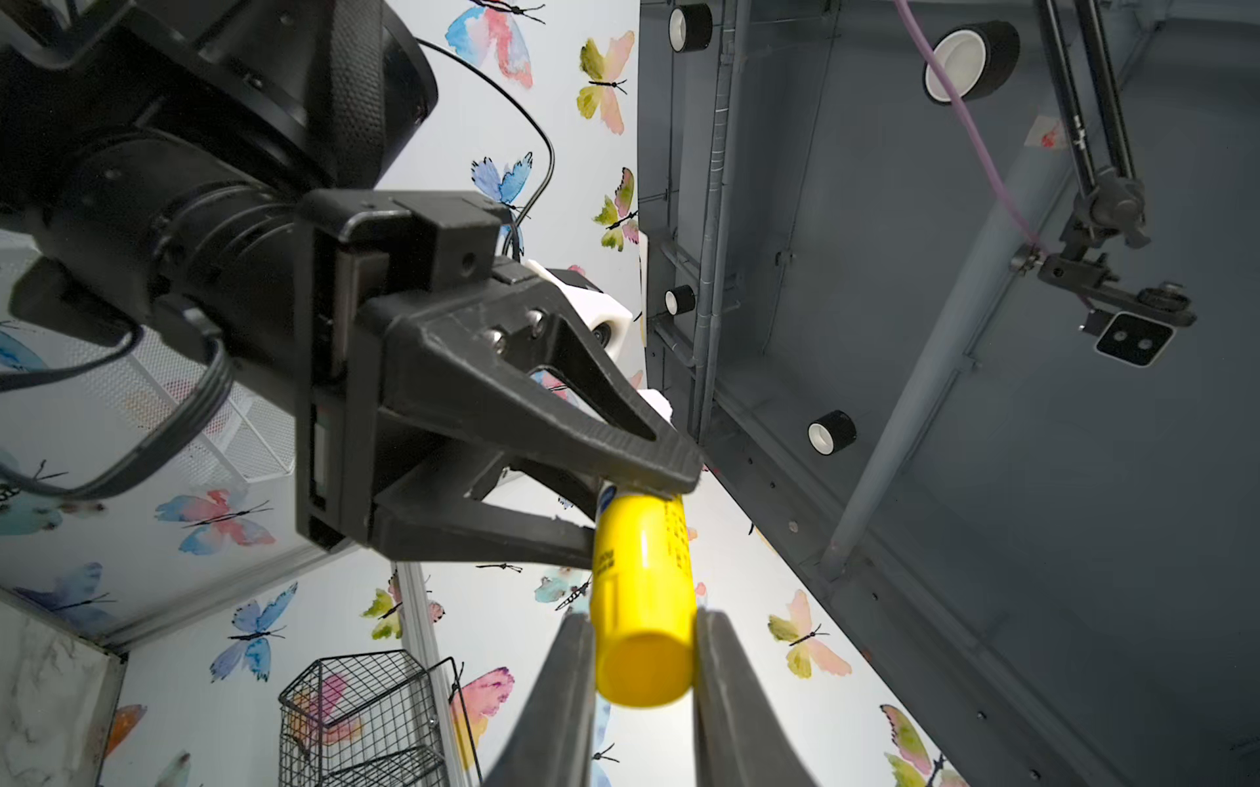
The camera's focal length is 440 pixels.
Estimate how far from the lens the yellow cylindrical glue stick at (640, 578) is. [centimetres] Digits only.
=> 9.4
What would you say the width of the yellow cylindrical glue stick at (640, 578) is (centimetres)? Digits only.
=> 2.2
